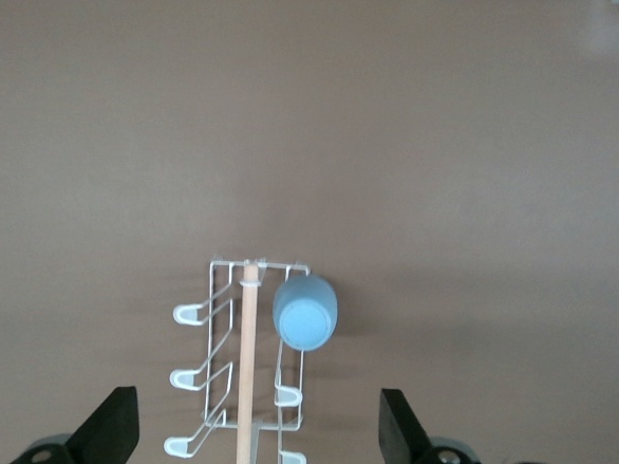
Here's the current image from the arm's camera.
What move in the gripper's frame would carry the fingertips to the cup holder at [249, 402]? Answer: 2.4 cm to the left / 9.9 cm down / 22.7 cm forward
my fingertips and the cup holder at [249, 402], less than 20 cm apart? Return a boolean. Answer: false
